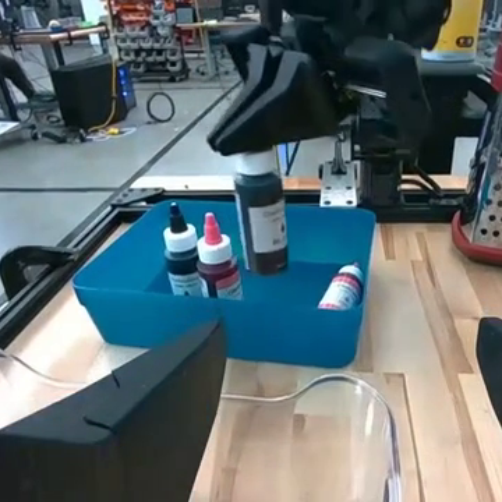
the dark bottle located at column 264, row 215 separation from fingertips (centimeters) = 21.9
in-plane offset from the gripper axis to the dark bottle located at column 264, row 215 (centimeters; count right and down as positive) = (-4.6, 2.7)
